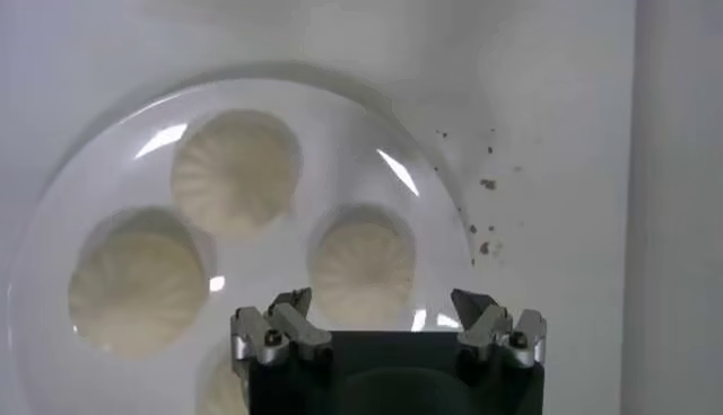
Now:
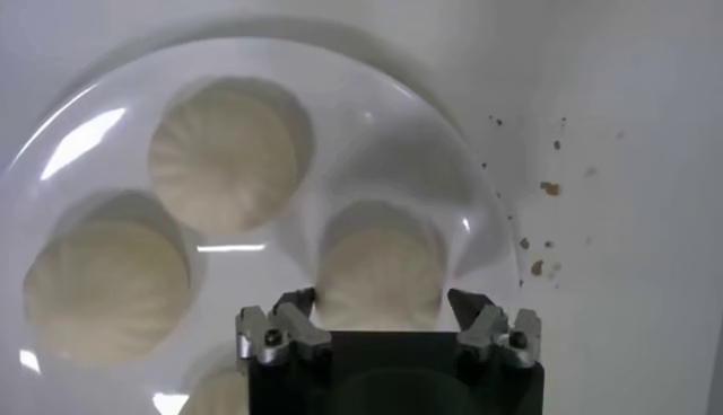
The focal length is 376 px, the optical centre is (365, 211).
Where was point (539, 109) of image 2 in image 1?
[474, 124]
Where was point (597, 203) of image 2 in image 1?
[525, 193]
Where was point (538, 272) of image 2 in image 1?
[485, 251]
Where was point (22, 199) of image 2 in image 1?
[61, 218]
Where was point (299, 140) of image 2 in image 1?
[290, 157]
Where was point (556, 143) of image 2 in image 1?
[489, 149]
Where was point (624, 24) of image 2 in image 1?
[529, 57]
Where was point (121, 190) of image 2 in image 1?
[143, 206]
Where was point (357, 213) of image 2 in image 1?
[339, 213]
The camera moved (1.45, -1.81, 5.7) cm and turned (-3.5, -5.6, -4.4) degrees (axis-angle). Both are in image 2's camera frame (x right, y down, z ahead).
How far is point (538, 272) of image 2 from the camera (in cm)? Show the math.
Same point in image 1: (485, 251)
Lens distortion: small
Without the rotation = (485, 251) rotated by (3.5, 5.6, 4.4) degrees = (523, 240)
Shift in y = 240 - 272 = -32 px
Pixels from centre = 240 - 211 = 29 px
Depth = (focal length · move down - pixels from centre · move ahead) / shift = (376 · (-1.81) - 29 · 5.7) / (-32) = (-680.56 - 165.3) / (-32) = -845.86 / (-32) = 26.4 cm
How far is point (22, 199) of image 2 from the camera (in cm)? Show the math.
Same point in image 1: (61, 218)
Lens distortion: small
Without the rotation = (61, 218) rotated by (3.5, 5.6, 4.4) degrees = (118, 175)
Shift in x = 118 - 22 = 96 px
Pixels from centre = 118 - 365 = -247 px
Depth = (focal length · move right - pixels from centre · move ahead) / shift = (376 · 1.45 - (-247) · 5.7) / 96 = (545.2 - (-1407.9)) / 96 = 1953.1 / 96 = 20.3 cm
